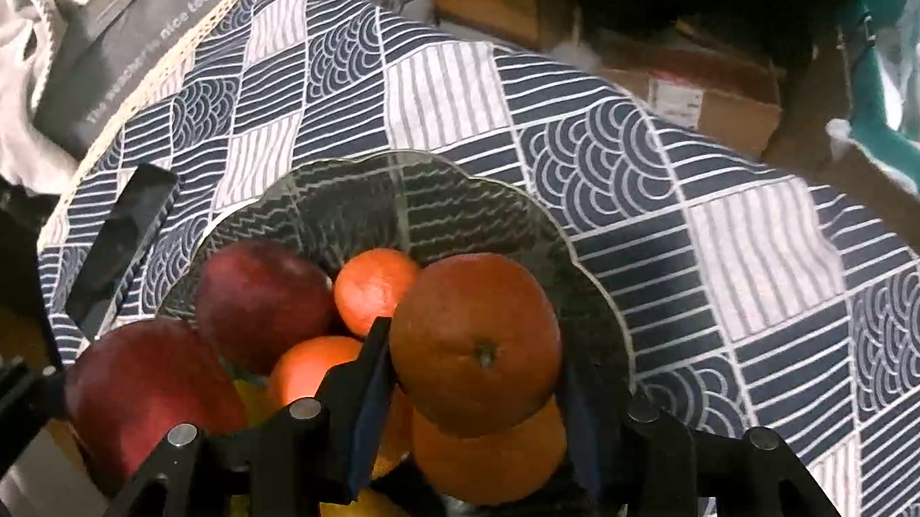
<question>What is the distance between the camera and the small fruit seen at (477, 352)?
A. 8.7 cm
B. 4.4 cm
C. 6.2 cm
D. 3.1 cm</question>
<answer>A.</answer>
<question>The small fruit seen at (477, 352): how wide?
A. 4.1 cm
B. 7.7 cm</question>
<answer>A.</answer>
<question>How far is the red apple seen at (263, 299) from me, looking through this camera?
A. 4.1 cm
B. 8.3 cm
C. 33.7 cm
D. 16.7 cm</question>
<answer>D.</answer>
<question>Could you work out the distance between the small fruit seen at (477, 352) and the red apple seen at (263, 299)?
A. 12.2 cm
B. 21.5 cm</question>
<answer>A.</answer>
